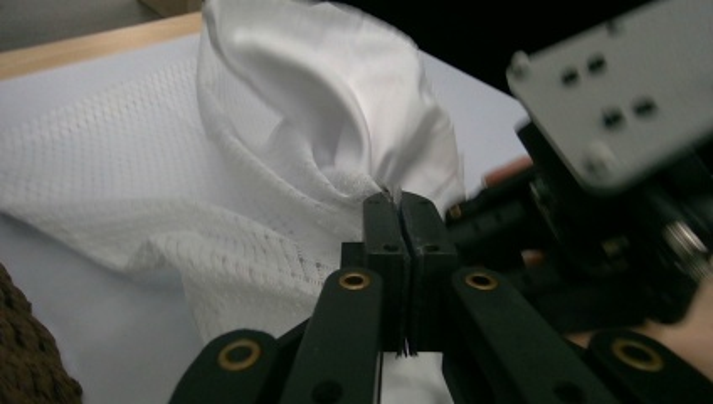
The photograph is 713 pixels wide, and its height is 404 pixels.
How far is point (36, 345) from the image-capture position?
0.529 feet

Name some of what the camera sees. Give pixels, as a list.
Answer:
- shirt (278, 143)

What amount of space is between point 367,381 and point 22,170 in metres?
0.303

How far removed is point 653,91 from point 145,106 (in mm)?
337

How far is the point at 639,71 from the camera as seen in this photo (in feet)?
0.339

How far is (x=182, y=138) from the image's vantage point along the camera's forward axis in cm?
28.8

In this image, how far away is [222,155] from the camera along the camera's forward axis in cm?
28.1

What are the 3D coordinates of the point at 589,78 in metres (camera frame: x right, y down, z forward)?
(0.071, -0.038, 0.110)

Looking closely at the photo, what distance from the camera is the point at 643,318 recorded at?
11.9 centimetres

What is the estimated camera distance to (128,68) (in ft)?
1.114

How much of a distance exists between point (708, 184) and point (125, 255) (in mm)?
262

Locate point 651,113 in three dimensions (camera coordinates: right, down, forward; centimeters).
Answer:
(8.0, -2.4, 9.8)

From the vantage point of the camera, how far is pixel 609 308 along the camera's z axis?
115 millimetres

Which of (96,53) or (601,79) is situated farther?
(96,53)

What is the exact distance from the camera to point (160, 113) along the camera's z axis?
304 mm

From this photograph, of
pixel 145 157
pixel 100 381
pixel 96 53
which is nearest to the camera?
pixel 100 381

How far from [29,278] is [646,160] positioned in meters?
0.280

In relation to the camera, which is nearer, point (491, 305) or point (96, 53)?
point (491, 305)
